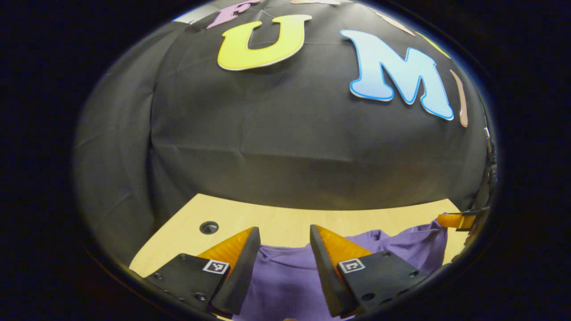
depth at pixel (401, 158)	12.5 inches
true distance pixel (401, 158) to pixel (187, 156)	29.6 inches
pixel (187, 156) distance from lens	18.7 inches
